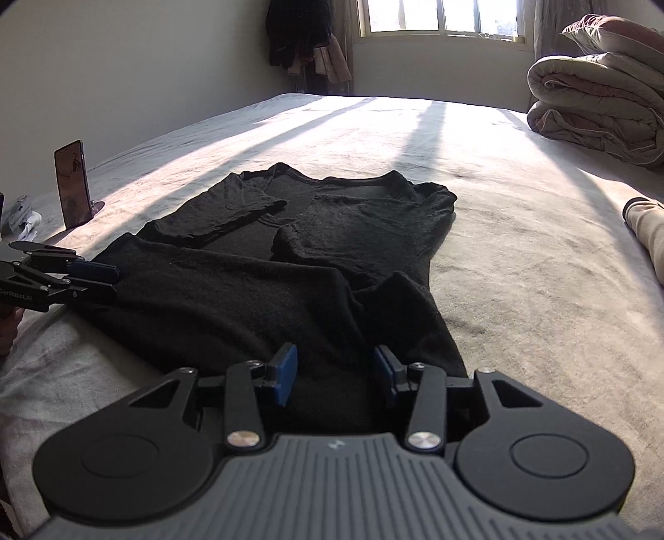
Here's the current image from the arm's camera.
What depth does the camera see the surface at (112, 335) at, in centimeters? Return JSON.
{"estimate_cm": 20}
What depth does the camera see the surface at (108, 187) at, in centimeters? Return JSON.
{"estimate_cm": 60}
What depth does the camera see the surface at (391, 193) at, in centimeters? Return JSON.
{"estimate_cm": 36}
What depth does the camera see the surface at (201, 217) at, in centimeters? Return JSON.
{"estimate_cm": 34}
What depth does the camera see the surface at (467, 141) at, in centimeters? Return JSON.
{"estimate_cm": 57}
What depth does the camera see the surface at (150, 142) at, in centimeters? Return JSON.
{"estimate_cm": 106}
